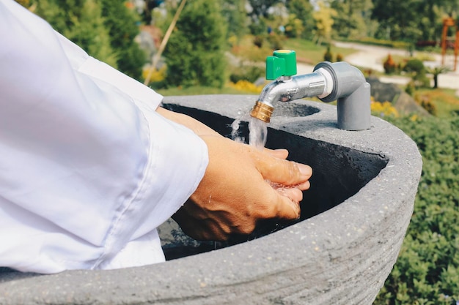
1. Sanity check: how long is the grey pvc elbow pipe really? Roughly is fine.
8 centimeters
